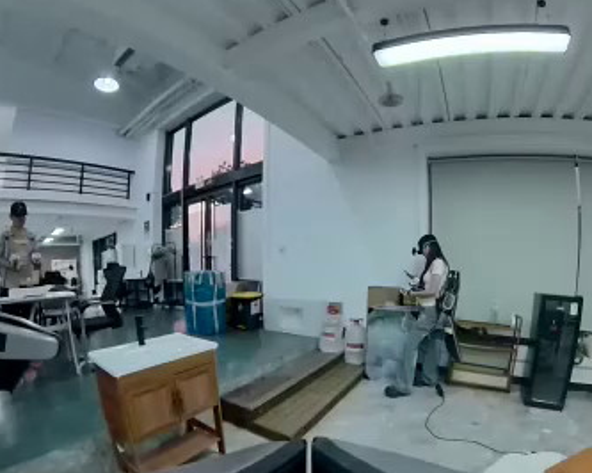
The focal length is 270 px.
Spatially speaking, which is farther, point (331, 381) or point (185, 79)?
point (185, 79)

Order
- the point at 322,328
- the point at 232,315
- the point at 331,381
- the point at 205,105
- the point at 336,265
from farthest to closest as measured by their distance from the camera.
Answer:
the point at 205,105 > the point at 232,315 > the point at 336,265 > the point at 322,328 > the point at 331,381

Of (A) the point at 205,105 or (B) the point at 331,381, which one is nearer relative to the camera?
(B) the point at 331,381

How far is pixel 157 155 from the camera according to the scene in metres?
6.72

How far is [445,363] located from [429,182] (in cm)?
217.8

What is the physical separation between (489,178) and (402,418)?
281.7 centimetres

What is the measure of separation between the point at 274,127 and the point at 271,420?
13.743 ft

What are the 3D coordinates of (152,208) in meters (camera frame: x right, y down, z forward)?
(-3.547, -0.807, 6.505)

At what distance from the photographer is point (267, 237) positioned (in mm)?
4250

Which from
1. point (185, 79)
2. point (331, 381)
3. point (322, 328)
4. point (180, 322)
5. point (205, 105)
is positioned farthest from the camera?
point (205, 105)

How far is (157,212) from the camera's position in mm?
6581

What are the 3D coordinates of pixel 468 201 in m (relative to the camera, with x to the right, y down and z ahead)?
(2.003, -0.500, 2.923)

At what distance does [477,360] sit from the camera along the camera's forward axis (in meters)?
2.37

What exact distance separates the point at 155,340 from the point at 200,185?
15.598 feet

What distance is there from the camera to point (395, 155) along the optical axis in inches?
131.66

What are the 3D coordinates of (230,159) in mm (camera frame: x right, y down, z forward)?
(-1295, -1563, 5481)

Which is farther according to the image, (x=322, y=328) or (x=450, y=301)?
(x=322, y=328)

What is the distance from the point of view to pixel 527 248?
96.82 inches

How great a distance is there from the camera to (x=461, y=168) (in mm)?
3031

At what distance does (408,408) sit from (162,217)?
6.77 m

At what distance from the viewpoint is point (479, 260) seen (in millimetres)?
2730

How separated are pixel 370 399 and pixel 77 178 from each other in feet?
25.98

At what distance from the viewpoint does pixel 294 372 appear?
2335 millimetres
